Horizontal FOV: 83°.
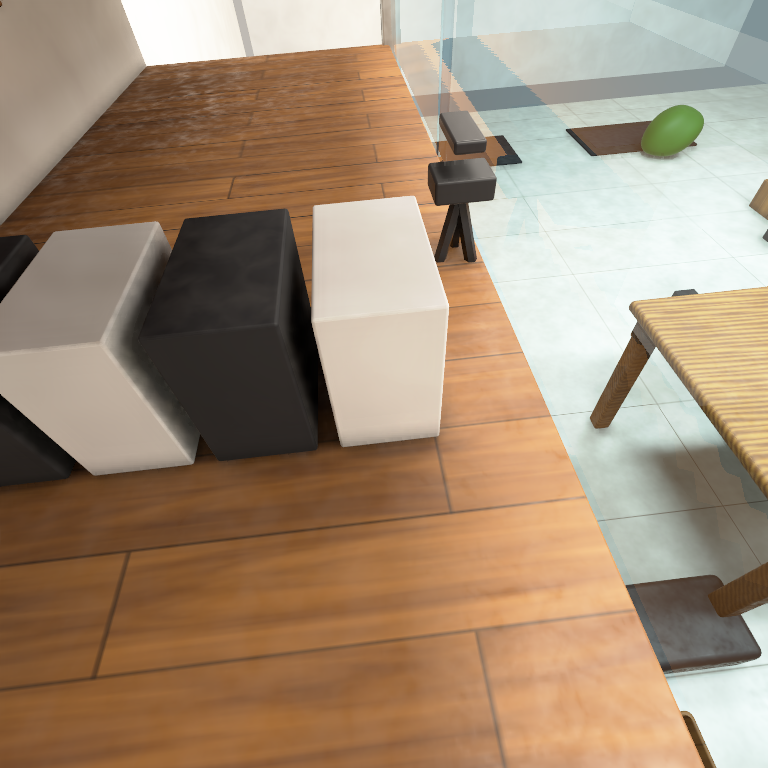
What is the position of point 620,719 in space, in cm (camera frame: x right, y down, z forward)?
(20.3, 28.9, 37.4)

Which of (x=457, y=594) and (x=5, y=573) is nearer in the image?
(x=457, y=594)

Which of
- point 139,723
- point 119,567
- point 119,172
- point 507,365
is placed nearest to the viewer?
point 139,723

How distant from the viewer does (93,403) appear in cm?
45.5

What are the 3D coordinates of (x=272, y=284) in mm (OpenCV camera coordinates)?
(-113, -100, 439)

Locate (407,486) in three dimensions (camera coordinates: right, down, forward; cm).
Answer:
(2.8, 12.4, 52.7)

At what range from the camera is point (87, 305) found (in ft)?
1.42

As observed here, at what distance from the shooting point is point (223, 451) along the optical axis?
545 mm

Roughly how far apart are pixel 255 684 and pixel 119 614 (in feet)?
0.55

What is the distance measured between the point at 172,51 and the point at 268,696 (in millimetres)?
3167

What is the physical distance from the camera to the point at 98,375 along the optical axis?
0.42 m

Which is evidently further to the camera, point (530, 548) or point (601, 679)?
point (530, 548)

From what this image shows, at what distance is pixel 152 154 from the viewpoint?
4.070 ft

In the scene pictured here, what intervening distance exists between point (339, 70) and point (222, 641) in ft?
6.33

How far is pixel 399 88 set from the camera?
150.4 centimetres

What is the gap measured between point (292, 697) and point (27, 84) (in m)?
1.58

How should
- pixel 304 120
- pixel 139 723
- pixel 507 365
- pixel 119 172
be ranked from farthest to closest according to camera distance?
pixel 304 120, pixel 119 172, pixel 507 365, pixel 139 723

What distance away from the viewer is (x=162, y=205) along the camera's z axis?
3.395ft

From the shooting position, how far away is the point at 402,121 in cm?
130.2

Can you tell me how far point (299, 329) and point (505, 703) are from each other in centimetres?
43.0

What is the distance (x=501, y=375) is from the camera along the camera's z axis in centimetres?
63.3

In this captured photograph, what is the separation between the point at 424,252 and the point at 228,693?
468mm

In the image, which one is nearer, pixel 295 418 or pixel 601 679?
pixel 601 679
